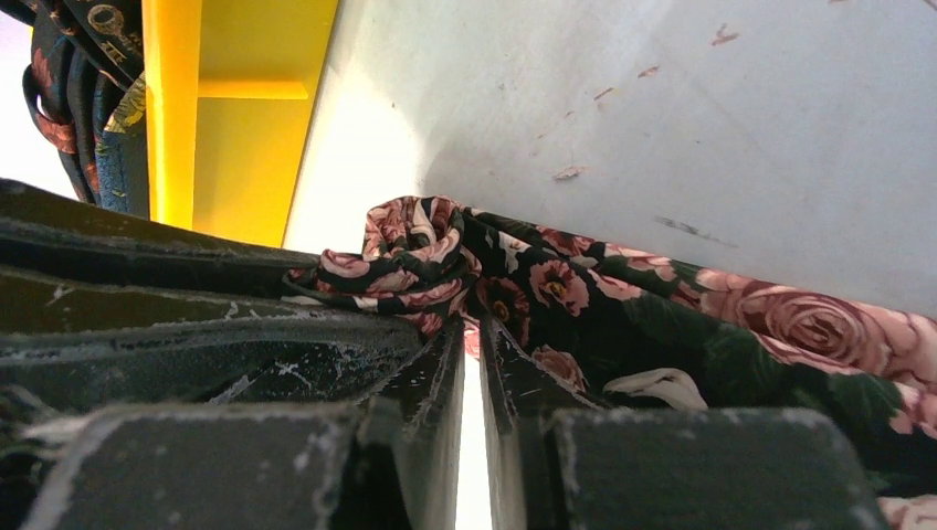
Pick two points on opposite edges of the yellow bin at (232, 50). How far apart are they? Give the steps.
Physical span: about 6.0 cm
Edge pixels: (147, 123), (308, 123)
Apparent span = 308 - 147 = 161 px
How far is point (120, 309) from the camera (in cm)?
7.2
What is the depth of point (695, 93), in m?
0.10
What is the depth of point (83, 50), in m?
0.15
